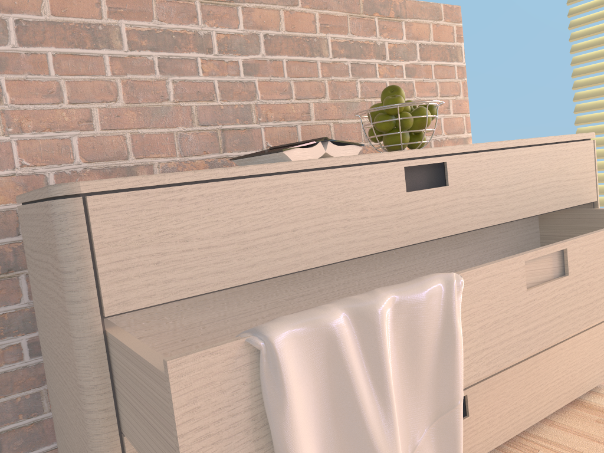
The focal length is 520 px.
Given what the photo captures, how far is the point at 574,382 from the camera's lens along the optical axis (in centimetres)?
118

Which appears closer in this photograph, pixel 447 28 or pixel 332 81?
pixel 332 81

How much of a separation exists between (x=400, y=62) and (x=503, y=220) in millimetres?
660

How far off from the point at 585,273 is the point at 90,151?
0.91 meters

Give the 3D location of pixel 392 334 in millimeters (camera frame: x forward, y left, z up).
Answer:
(573, -99, -118)

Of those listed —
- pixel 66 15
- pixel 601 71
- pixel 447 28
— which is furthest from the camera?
pixel 601 71

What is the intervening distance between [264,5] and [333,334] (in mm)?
970

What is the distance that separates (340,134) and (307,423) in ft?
3.21

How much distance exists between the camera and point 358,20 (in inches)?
55.2

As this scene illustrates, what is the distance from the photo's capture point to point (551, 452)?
1.02 meters

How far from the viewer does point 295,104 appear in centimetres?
129

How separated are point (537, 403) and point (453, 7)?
3.82ft

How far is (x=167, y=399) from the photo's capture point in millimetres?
452

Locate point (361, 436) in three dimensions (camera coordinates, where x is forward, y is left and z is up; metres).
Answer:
(0.53, -0.06, -0.21)

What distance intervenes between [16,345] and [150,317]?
359 mm

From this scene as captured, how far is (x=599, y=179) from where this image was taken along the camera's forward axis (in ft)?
9.25

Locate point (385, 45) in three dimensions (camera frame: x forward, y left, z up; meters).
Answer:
(1.46, -0.23, 0.50)

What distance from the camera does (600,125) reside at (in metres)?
2.79

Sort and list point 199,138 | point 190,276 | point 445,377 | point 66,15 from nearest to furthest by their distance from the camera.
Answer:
point 445,377 < point 190,276 < point 66,15 < point 199,138

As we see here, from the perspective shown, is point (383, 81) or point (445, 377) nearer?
point (445, 377)

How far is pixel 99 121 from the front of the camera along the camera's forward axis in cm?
104

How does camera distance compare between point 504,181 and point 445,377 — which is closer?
point 445,377

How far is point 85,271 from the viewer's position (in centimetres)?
60
